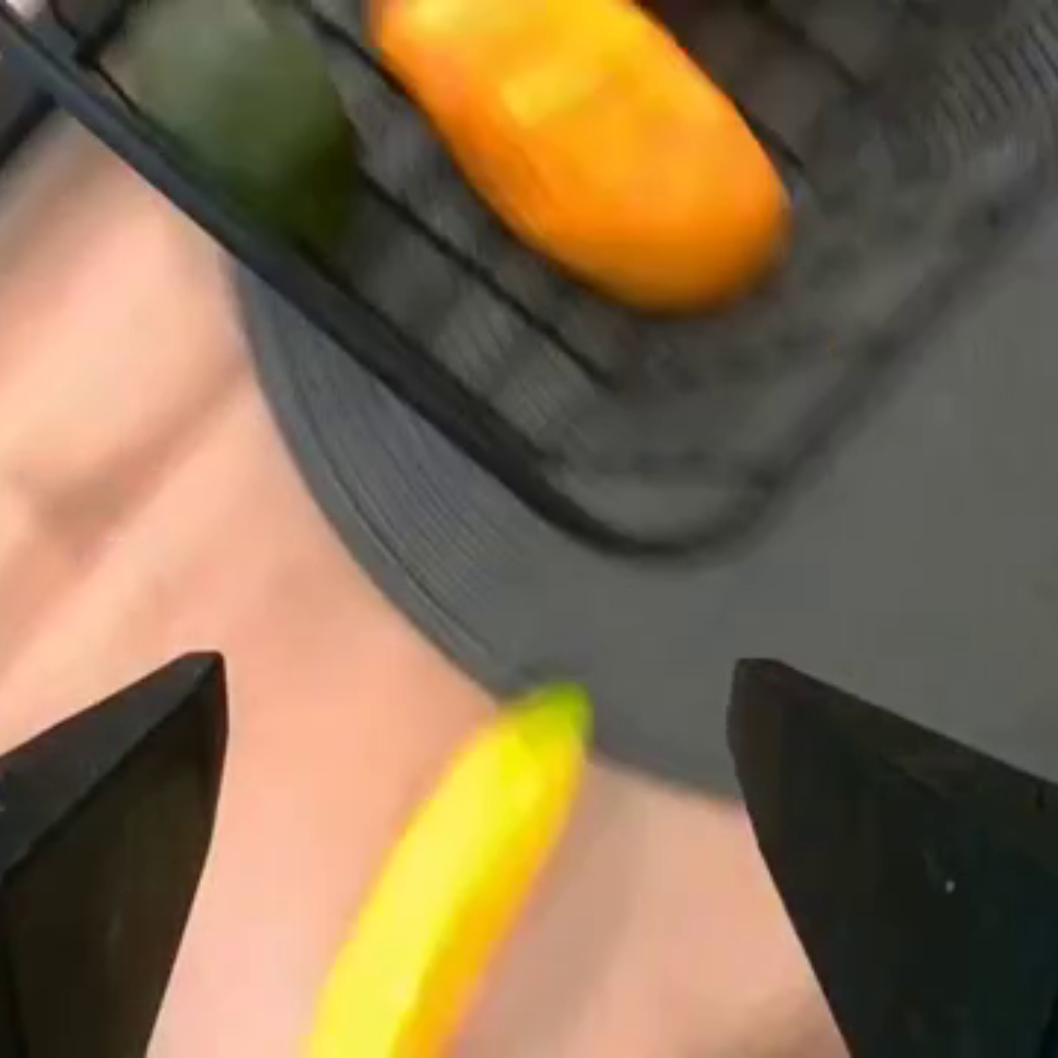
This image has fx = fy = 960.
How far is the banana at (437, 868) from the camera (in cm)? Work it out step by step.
Real size: about 3.5 cm
Edges: (393, 845), (518, 910)
Size in the image = sqrt((518 - 393)^2 + (910 - 845)^2) = 141 px
Depth = focal length * real size / size in the image = 960 * 3.5 / 141 = 23.8 cm
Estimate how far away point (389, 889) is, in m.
0.239
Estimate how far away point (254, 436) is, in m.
0.276
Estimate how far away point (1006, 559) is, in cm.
26.3
